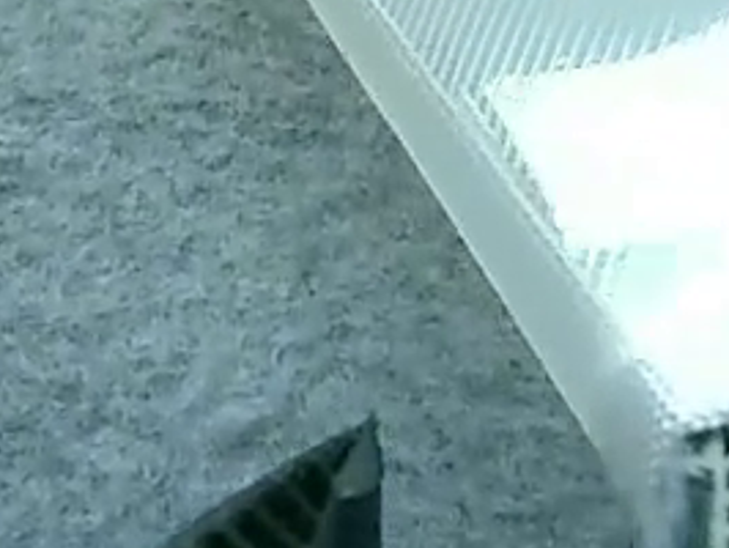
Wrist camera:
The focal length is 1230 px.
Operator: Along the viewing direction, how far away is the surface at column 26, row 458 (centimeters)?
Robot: Depth: 20.3 centimeters.
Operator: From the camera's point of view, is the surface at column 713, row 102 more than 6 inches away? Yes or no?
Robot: yes
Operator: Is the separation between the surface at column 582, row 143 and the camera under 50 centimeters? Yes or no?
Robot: yes
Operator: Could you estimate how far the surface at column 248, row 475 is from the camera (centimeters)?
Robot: That's 19.6 centimeters.
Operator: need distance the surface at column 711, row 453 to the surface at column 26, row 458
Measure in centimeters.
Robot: Around 12.7 centimeters, point to point.
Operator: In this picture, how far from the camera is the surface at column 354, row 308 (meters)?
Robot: It's roughly 0.206 meters from the lens.
